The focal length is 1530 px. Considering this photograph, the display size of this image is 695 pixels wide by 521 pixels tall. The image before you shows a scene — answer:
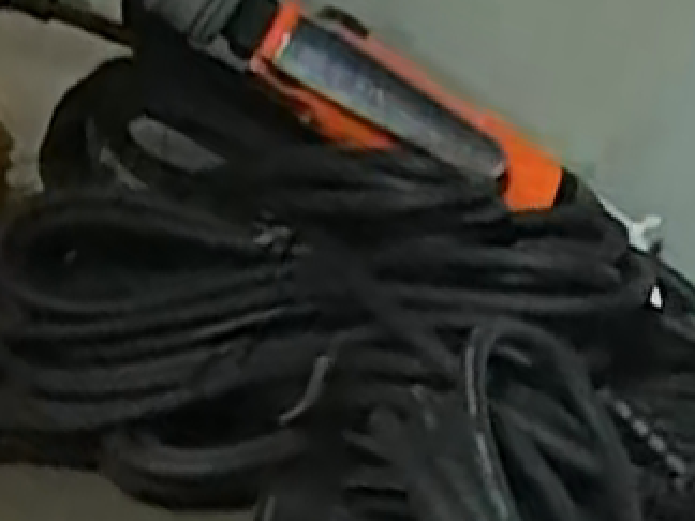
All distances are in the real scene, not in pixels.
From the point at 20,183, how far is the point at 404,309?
9.82 inches

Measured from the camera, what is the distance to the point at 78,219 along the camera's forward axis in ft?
1.73

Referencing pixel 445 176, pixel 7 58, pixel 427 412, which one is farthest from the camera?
pixel 7 58

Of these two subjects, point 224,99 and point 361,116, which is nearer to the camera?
point 361,116

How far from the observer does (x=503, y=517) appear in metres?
0.36

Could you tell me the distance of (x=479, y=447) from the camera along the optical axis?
0.37 metres

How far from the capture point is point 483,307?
1.501 ft

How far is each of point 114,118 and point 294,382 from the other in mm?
200

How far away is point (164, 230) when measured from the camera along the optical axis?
0.52 metres

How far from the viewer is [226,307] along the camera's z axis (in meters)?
0.51

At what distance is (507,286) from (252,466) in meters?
0.11

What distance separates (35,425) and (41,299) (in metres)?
0.04

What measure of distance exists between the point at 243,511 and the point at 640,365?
0.14 meters

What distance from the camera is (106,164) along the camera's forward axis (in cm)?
63.3

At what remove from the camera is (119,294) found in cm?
52.5

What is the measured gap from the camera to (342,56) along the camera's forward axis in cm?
51.2

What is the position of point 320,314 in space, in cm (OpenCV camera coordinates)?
(-0.9, 1.7, 48.8)

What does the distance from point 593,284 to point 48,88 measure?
0.29m

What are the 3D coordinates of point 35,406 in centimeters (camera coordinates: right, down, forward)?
(-10.9, 5.1, 53.3)

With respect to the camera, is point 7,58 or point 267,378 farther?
point 7,58

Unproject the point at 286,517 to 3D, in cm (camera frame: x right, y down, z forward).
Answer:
(-1.9, 8.1, 47.6)

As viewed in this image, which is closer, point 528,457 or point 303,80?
point 528,457

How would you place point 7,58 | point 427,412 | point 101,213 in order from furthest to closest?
point 7,58 → point 101,213 → point 427,412
